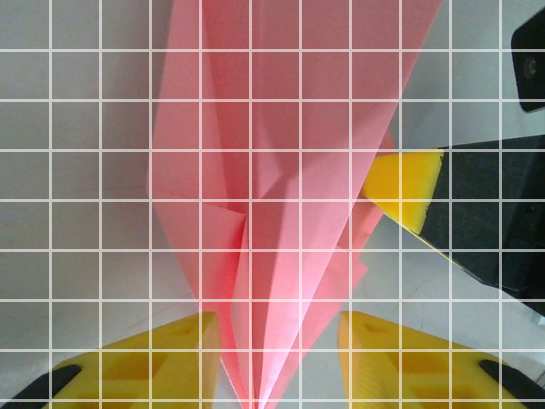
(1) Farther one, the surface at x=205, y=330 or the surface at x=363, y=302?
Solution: The surface at x=363, y=302
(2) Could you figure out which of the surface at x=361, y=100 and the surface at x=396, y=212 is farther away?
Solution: The surface at x=396, y=212
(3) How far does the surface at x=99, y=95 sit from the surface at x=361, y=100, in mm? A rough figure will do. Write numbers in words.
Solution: Seventy-five millimetres
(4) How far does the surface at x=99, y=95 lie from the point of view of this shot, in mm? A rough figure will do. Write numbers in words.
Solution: Ninety-seven millimetres
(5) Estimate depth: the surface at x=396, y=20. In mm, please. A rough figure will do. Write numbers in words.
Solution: Eighty-six millimetres
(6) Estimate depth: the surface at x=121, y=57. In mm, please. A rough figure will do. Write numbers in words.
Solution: Ninety-nine millimetres
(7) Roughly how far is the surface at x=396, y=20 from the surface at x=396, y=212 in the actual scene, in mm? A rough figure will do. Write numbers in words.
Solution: Seventy-two millimetres
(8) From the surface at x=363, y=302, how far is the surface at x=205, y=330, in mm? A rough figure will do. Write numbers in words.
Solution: One hundred thirty-six millimetres
